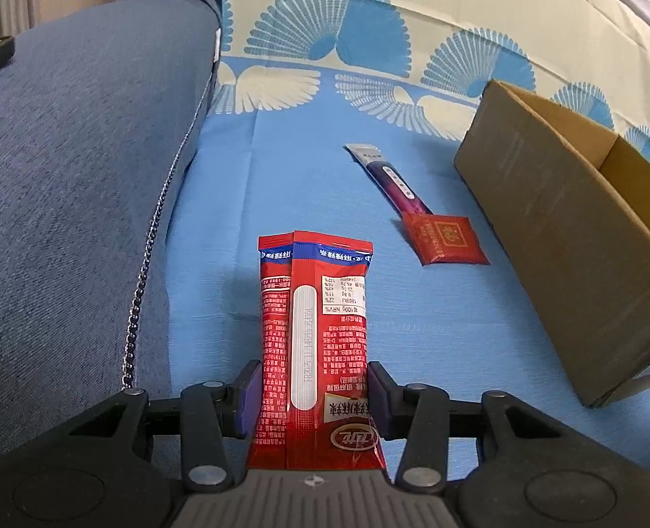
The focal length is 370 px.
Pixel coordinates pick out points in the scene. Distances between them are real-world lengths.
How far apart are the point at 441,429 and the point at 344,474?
28 mm

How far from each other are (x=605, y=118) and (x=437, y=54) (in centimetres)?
50.1

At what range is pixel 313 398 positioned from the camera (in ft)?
0.459

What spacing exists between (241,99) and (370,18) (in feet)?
0.844

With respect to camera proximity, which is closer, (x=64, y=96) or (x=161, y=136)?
(x=64, y=96)

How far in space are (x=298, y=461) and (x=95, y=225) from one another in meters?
0.130

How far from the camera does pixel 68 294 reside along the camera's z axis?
10.9cm

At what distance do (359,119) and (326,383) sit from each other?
0.435 meters

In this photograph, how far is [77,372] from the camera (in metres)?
0.107

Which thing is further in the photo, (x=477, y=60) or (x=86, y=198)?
(x=477, y=60)

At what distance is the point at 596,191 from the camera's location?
21.9 centimetres

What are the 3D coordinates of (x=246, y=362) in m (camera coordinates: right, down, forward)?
(-0.047, 0.058, 0.207)

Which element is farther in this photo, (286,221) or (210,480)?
(286,221)

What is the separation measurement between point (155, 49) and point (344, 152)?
0.244 m

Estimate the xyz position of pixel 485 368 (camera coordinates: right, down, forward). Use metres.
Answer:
(0.116, 0.074, 0.235)

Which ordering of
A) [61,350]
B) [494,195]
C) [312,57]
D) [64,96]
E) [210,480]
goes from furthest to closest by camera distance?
[312,57]
[494,195]
[64,96]
[61,350]
[210,480]

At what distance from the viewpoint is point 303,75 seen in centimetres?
53.7

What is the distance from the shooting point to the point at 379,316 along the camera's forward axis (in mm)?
252

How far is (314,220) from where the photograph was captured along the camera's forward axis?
314mm

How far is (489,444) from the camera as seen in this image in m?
0.071

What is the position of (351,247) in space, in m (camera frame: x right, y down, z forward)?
(0.014, -0.008, 0.185)

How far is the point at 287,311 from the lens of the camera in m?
0.162

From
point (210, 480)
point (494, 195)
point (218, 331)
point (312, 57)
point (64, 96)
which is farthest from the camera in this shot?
point (312, 57)
